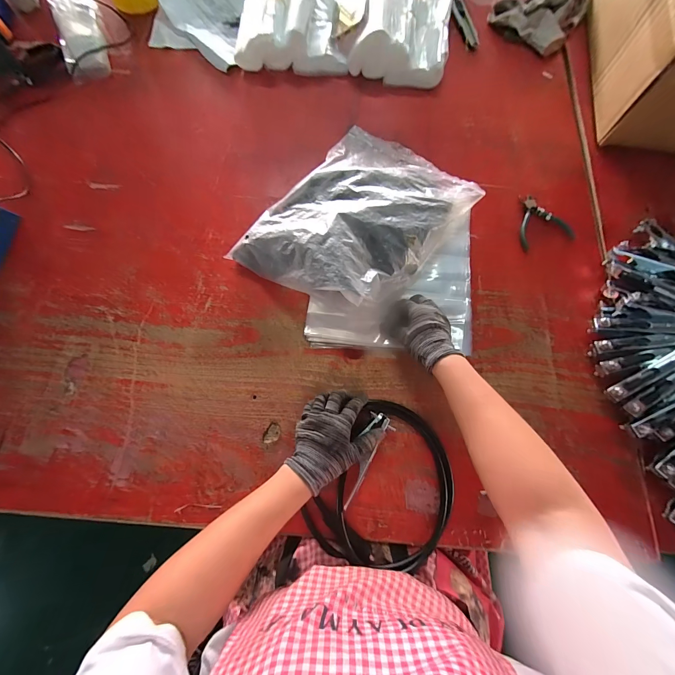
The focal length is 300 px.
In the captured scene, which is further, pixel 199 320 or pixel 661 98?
pixel 661 98

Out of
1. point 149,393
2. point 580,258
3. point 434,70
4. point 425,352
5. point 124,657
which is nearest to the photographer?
point 124,657

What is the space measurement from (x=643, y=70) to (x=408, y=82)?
1.287ft

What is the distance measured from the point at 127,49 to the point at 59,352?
2.176ft

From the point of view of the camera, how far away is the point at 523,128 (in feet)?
2.01

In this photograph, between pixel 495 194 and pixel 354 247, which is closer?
pixel 354 247

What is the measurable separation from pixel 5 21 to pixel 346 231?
0.88m

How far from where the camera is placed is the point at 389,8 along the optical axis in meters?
0.60

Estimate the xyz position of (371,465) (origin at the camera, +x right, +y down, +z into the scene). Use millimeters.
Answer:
(50, 186, 443)

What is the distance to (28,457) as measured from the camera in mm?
436

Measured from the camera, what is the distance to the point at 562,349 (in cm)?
49.6

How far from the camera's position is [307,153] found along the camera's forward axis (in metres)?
0.59

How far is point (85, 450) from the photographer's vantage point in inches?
17.24

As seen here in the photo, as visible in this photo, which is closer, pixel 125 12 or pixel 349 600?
pixel 349 600

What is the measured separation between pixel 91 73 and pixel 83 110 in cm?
8.8

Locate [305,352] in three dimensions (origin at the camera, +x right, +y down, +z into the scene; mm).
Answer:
(-52, 24, 493)

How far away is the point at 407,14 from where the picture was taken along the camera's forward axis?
61.1 centimetres

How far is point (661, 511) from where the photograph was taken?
41.7 centimetres

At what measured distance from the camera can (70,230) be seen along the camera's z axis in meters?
0.53

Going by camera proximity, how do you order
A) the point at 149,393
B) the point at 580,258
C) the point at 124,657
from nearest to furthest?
the point at 124,657 < the point at 149,393 < the point at 580,258

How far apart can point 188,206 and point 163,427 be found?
38.7 cm

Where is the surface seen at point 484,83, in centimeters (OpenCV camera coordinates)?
(31.5, -54.4, 65.2)

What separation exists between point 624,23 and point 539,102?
0.539ft
